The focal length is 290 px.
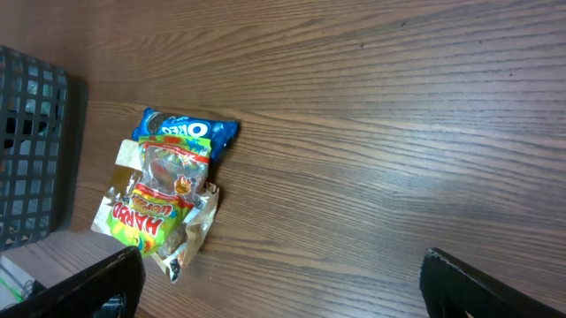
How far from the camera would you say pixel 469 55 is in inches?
10.84

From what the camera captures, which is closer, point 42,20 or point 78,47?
point 78,47

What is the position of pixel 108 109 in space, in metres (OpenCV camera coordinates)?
(-0.337, -0.093, 0.557)

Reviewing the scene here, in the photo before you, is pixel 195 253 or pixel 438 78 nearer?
pixel 438 78

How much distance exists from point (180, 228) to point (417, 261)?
0.282 meters

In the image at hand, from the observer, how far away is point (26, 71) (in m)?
0.495

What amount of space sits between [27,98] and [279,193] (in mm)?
484

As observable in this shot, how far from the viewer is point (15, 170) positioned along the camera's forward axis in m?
0.497

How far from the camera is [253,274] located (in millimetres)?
380

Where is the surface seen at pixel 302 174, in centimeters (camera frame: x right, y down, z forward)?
(2.7, 2.1, 35.4)

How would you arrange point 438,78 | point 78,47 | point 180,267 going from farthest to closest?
1. point 78,47
2. point 180,267
3. point 438,78

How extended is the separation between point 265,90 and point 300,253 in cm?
21.6

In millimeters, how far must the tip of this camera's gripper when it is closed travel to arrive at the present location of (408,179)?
241

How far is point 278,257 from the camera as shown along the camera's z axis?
0.364 metres

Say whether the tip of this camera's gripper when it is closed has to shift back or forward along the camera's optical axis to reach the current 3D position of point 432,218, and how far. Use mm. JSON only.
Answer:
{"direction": "forward", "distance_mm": 189}

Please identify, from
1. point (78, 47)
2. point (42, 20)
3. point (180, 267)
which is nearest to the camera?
point (180, 267)

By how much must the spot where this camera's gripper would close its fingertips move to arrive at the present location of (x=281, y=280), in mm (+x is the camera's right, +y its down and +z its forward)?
(2, 120, 265)

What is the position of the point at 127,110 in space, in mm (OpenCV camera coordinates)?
(-282, -87, 528)

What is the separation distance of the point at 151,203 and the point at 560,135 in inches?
16.86

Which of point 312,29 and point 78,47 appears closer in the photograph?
point 312,29

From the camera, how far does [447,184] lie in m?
0.279

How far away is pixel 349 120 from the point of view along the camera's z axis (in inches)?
12.95

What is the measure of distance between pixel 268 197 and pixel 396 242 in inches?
6.35

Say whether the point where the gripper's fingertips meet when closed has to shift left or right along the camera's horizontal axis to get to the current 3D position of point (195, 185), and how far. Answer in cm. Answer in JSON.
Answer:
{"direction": "left", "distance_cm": 11.5}

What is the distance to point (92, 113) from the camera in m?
0.584

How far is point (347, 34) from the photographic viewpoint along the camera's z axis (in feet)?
1.099

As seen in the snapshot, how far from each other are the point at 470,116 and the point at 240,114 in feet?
0.896
